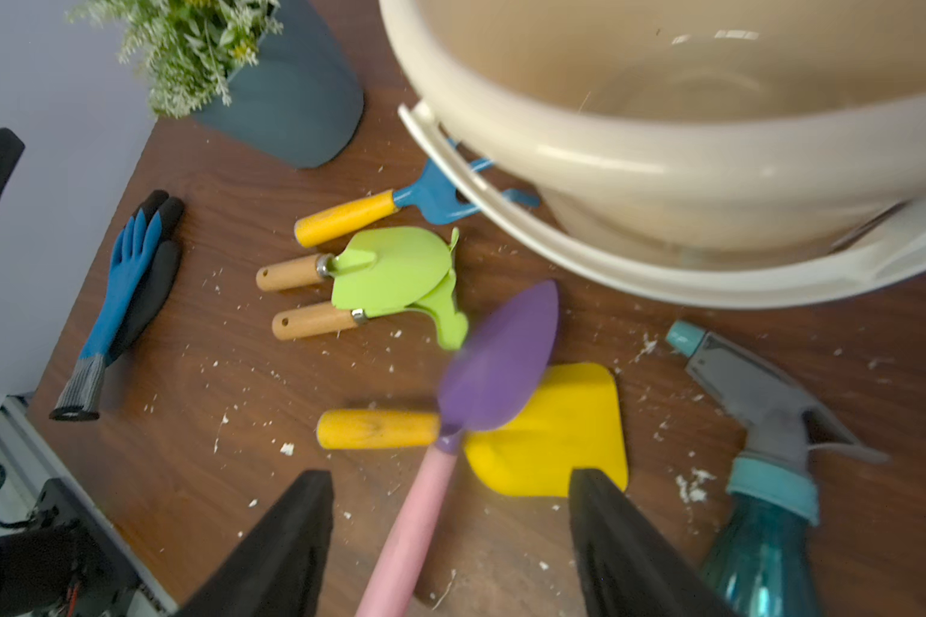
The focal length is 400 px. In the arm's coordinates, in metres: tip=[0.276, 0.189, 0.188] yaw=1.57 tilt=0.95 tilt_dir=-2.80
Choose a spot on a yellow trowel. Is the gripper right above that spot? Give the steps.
Yellow trowel: at (554, 429)
Spot straight below the gripper: (560, 467)
Error right in the picture ≈ 0.002 m
Error up in the picture ≈ 0.019 m
Picture right, in the arm's axes = (cos(yaw), sin(yaw)) = (cos(1.57), sin(1.57)) = (0.001, 1.000)
Picture up, in the arm's axes = (-sin(yaw), cos(yaw)) = (-1.000, 0.001)
Move = error right × picture right + error up × picture up = 0.002 × (0.001, 1.000) + 0.019 × (-1.000, 0.001) = (-0.019, 0.002) m
New position = tip + move = (0.276, 0.189) + (-0.019, 0.002) = (0.257, 0.191) m
Length of the move = √((-0.019)² + 0.002²) = 0.019 m
Lined up (within 0.02 m)? 0.019 < 0.02, so yes
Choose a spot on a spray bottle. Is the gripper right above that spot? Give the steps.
Spray bottle: at (766, 523)
Spot straight below the gripper: (560, 467)
Error right in the picture ≈ 0.090 m
Error up in the picture ≈ -0.018 m
Picture right, in the arm's axes = (cos(yaw), sin(yaw)) = (cos(1.57), sin(1.57)) = (0.001, 1.000)
Picture up, in the arm's axes = (-sin(yaw), cos(yaw)) = (-1.000, 0.001)
Move = error right × picture right + error up × picture up = 0.090 × (0.001, 1.000) + (-0.018) × (-1.000, 0.001) = (0.018, 0.090) m
New position = tip + move = (0.276, 0.189) + (0.018, 0.090) = (0.294, 0.279) m
Length of the move = √(0.018² + 0.090²) = 0.092 m
Lined up (within 0.02 m)? 0.092 ≥ 0.02, so no
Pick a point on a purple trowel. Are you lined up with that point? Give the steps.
Purple trowel: at (499, 360)
Spot straight below the gripper: (560, 467)
Error right in the picture ≈ -0.025 m
Error up in the picture ≈ 0.056 m
Picture right, in the arm's axes = (cos(yaw), sin(yaw)) = (cos(1.57), sin(1.57)) = (0.001, 1.000)
Picture up, in the arm's axes = (-sin(yaw), cos(yaw)) = (-1.000, 0.001)
Move = error right × picture right + error up × picture up = -0.025 × (0.001, 1.000) + 0.056 × (-1.000, 0.001) = (-0.056, -0.025) m
New position = tip + move = (0.276, 0.189) + (-0.056, -0.025) = (0.220, 0.164) m
Length of the move = √((-0.056)² + (-0.025)²) = 0.061 m
Lined up (within 0.02 m)? 0.061 ≥ 0.02, so no
